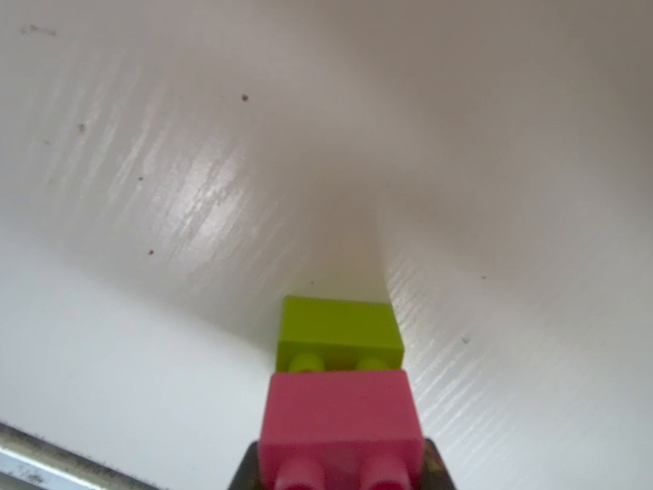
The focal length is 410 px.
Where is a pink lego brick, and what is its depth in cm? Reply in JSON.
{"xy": [342, 440], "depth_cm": 7.5}
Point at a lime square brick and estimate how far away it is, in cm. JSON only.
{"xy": [334, 334], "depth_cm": 10.4}
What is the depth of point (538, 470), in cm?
15.3
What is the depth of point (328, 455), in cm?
7.5
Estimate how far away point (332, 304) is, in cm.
11.8
